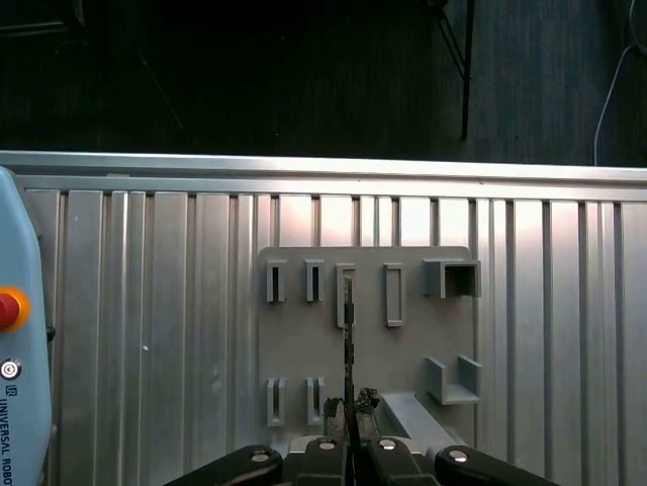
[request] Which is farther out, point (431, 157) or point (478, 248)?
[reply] point (431, 157)
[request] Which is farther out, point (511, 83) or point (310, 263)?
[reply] point (511, 83)
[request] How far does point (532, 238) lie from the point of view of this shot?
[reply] about 0.408 meters
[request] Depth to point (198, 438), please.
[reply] about 0.376 meters
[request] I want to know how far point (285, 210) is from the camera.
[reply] about 0.390 meters
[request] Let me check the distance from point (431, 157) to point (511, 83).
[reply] about 0.375 meters
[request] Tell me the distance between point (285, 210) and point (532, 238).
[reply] about 0.253 meters
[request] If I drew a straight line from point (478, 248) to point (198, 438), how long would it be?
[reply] about 0.329 meters
